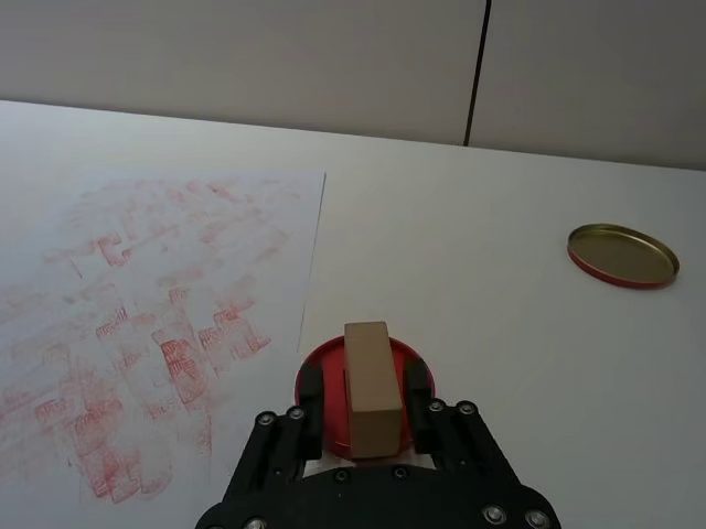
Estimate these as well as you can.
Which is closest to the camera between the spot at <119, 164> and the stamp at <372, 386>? The stamp at <372, 386>
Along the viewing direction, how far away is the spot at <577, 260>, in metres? Around 0.282 metres
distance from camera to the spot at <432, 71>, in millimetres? Around 422 millimetres
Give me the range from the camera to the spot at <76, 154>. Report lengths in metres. Around 0.407 metres
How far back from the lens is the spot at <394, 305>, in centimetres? Around 25.3 centimetres
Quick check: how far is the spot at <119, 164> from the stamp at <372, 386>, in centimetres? Around 35.0 centimetres
